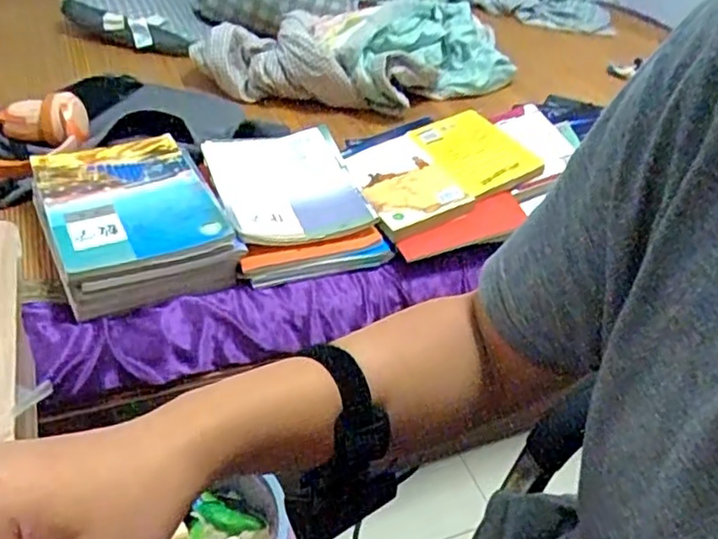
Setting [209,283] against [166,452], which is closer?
[166,452]

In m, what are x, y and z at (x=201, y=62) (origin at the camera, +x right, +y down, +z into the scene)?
(-0.334, -0.438, 1.338)

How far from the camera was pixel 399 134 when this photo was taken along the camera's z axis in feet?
3.76

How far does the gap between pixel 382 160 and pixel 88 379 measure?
0.60 meters

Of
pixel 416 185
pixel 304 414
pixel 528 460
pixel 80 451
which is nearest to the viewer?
pixel 80 451

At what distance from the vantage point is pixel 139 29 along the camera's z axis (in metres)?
1.45

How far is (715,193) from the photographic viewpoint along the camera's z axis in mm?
269

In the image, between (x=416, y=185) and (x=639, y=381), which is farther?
(x=416, y=185)

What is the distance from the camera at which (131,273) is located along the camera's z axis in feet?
2.65

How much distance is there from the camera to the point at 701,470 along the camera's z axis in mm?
263

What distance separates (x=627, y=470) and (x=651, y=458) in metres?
0.02

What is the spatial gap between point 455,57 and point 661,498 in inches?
53.70

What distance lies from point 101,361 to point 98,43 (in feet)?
3.40

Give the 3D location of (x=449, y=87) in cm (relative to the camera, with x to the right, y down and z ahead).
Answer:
(21.5, -43.0, 149.0)

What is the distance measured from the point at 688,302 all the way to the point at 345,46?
119.7 cm

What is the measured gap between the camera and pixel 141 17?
1.42m

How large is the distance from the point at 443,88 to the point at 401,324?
1161 millimetres

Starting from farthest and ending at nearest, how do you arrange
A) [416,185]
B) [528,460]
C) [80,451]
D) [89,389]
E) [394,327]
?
[416,185]
[89,389]
[528,460]
[394,327]
[80,451]

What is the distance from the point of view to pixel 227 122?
1380 mm

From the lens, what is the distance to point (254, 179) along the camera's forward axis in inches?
40.45

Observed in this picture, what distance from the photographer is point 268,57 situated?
1361 mm

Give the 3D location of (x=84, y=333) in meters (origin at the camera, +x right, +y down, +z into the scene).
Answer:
(-0.344, 0.080, 0.789)

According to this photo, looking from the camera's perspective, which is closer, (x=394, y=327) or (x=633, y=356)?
(x=633, y=356)
